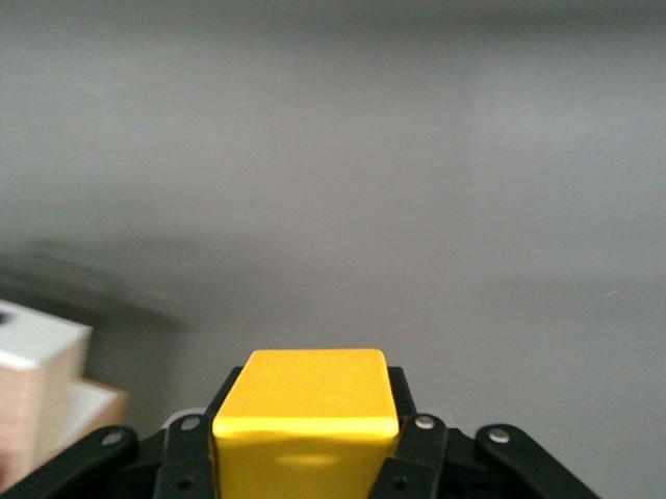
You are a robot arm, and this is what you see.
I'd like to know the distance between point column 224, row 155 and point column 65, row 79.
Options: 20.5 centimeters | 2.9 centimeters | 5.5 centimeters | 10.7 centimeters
20.5 centimeters
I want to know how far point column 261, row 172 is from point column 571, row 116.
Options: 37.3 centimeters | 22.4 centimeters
37.3 centimeters
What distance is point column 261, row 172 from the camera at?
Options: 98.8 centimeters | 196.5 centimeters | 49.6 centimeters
49.6 centimeters
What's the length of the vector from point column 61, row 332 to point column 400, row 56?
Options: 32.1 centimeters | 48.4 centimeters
48.4 centimeters
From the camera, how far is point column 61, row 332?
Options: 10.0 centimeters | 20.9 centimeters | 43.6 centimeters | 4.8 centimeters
43.6 centimeters
